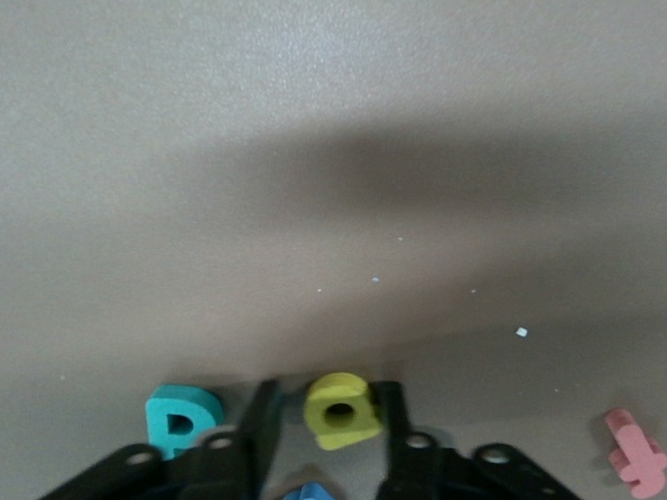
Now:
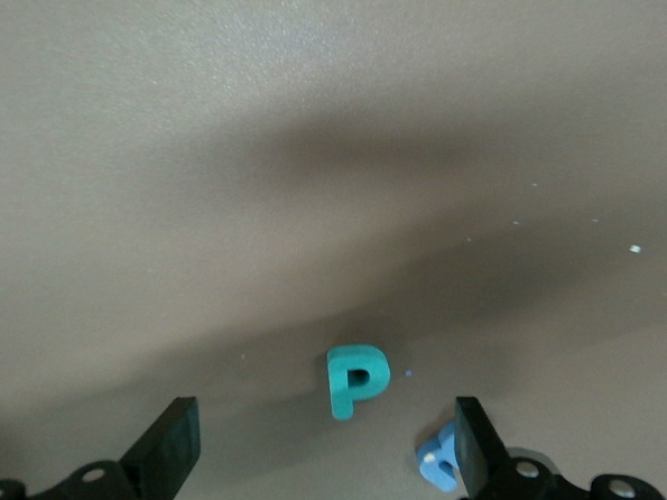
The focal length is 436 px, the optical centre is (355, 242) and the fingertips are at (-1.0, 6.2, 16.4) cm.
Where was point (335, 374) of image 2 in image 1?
[153, 415]
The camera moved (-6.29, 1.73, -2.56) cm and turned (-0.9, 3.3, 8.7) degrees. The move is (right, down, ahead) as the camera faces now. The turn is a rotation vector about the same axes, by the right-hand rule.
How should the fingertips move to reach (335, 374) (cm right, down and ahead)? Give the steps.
Match in image 1: (153, 415)
Lens distortion: small
Without the rotation = (153, 415) rotated by (0.9, -3.3, -8.7) degrees = (152, 443)
Disparity in x = 152 - 335 = -183 px
Pixels from centre = 152 - 355 = -203 px
Depth = (focal length * move right - pixels from centre * move ahead) / disparity = (436 * (-6.29) - (-203) * (-2.56)) / (-183) = (-2742.44 - 519.68) / (-183) = -3262.12 / (-183) = 17.8 cm
Right of the camera = (x - centre x) * depth / focal length = (335 - 355) * 17.8 / 436 = -0.8 cm
Down from the camera = (y - centre y) * depth / focal length = (374 - 242) * 17.8 / 436 = 5.4 cm
Offset = (right, down, depth) - fingertips = (-0.8, 5.4, 17.8) - (-1.0, 6.2, 16.4) = (0.2, -0.8, 1.4) cm
Between the fingers? maybe
